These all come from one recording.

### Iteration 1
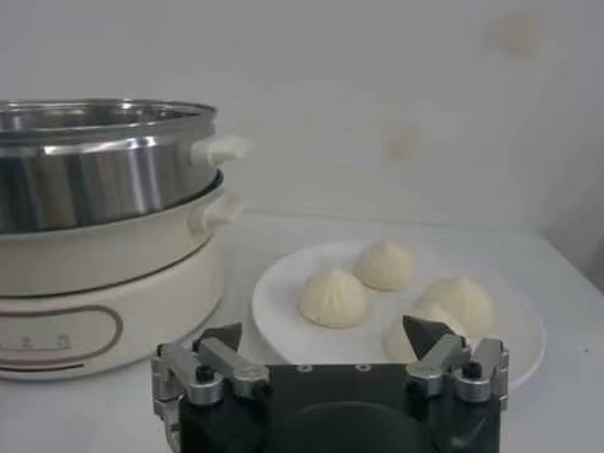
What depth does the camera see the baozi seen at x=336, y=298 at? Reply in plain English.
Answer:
Judging by eye, the baozi seen at x=336, y=298 is 17.7 inches from the camera.
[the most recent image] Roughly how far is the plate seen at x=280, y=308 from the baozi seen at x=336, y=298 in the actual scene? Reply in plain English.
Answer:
The real-world distance between the plate seen at x=280, y=308 and the baozi seen at x=336, y=298 is approximately 2.6 inches.

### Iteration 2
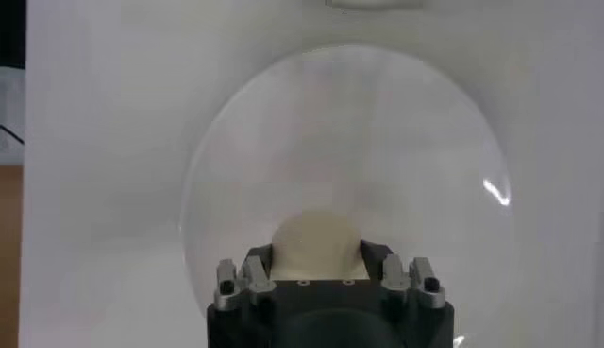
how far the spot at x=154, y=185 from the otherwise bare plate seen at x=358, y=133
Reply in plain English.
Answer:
The 3D distance between the spot at x=154, y=185 and the otherwise bare plate seen at x=358, y=133 comes to 7.4 inches.
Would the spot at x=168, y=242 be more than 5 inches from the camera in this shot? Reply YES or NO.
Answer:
YES
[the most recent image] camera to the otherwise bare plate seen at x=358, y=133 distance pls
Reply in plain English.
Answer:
The z-distance from the camera to the otherwise bare plate seen at x=358, y=133 is 11.6 inches.
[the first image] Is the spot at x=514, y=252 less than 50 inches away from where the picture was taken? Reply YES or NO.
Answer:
YES
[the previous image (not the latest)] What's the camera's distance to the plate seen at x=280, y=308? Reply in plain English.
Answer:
From where the picture was taken, the plate seen at x=280, y=308 is about 18.2 inches away.
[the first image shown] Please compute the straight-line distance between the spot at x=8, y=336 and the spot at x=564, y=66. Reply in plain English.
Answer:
A straight line from the spot at x=8, y=336 to the spot at x=564, y=66 would be 31.4 inches long.
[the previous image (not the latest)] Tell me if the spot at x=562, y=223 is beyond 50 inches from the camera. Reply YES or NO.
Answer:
NO
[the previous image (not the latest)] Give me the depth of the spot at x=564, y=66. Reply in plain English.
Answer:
Measured from the camera, the spot at x=564, y=66 is 24.9 inches away.
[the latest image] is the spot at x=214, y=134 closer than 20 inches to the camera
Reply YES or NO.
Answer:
YES
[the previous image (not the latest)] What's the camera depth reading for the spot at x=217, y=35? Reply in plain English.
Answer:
The distance from the camera to the spot at x=217, y=35 is 28.0 inches.
